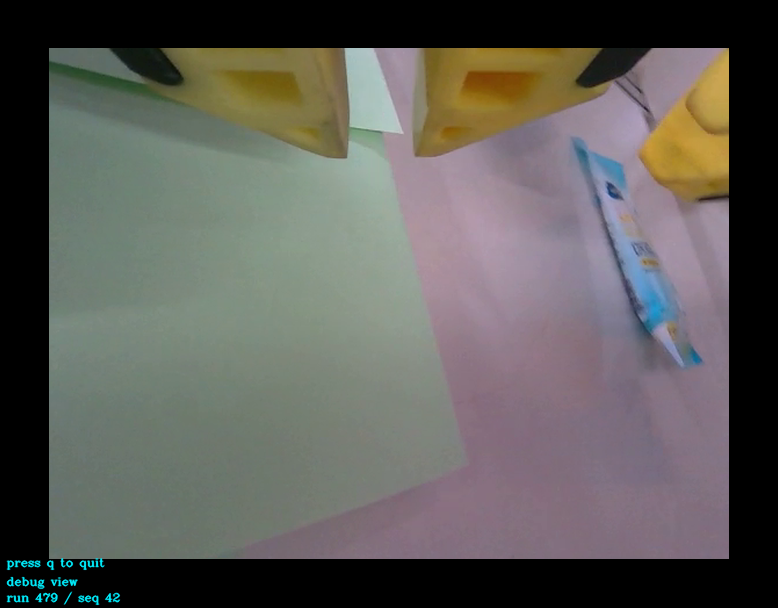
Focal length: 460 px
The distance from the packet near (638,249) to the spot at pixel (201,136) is twenty-nine centimetres.
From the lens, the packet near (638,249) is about thirty-one centimetres away.
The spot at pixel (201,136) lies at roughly eleven centimetres from the camera.
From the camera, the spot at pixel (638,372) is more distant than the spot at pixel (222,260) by eighteen centimetres.
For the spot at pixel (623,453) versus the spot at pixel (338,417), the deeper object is the spot at pixel (623,453).
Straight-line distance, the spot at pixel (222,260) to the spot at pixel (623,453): twenty-two centimetres.
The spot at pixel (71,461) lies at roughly seven centimetres from the camera.
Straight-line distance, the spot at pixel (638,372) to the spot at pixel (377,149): twenty-two centimetres.
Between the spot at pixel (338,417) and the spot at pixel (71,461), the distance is six centimetres.
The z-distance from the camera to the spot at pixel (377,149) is sixteen centimetres.
